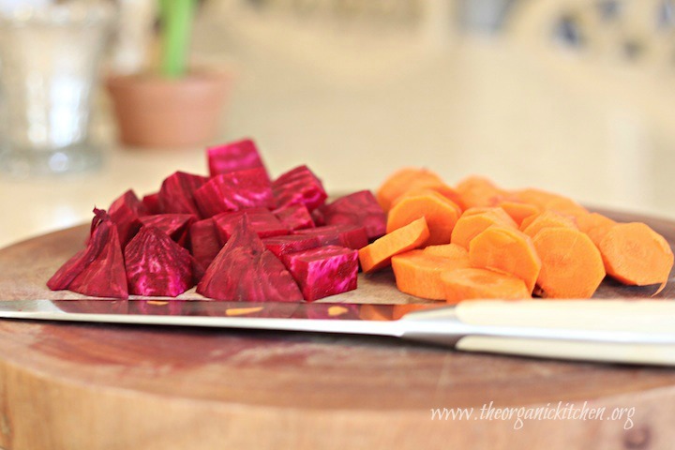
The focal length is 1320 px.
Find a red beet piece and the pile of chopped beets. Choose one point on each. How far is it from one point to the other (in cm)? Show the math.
Red beet piece: at (247, 272), depth ~ 46.8 cm
Pile of chopped beets: at (227, 237), depth ~ 48.9 cm
Gap across the image ~ 1.5 cm
Depth gap = 48.9 - 46.8 = 2.1 cm
Distance = sqrt(gap across the image**2 + depth gap**2) = sqrt(1.5**2 + 2.1**2) = 2.6 cm
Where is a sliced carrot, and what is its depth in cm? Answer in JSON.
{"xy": [482, 285], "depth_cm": 45.3}
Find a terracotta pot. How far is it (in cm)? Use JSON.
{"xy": [168, 108], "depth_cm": 98.2}
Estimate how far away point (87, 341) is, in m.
0.438
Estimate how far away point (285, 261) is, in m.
0.475
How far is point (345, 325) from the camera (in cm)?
43.5
